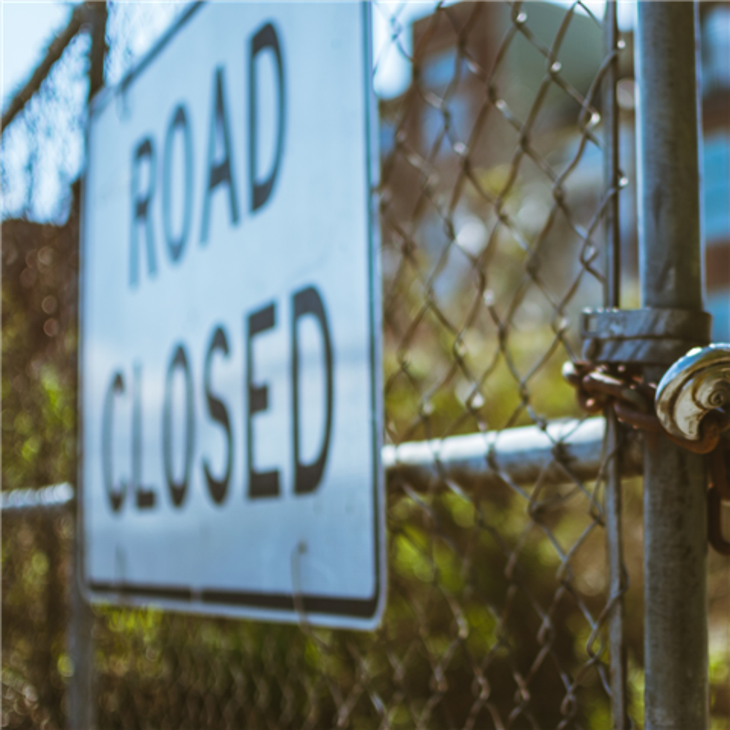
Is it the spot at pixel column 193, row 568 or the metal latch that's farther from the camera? the spot at pixel column 193, row 568
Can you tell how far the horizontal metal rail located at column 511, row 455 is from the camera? 934 mm
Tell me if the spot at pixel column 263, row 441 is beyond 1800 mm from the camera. no
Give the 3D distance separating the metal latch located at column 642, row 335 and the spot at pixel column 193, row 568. 599 mm
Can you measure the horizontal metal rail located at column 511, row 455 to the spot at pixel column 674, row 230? 220 mm
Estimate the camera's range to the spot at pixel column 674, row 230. 833 mm
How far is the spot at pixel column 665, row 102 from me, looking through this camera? 840 mm
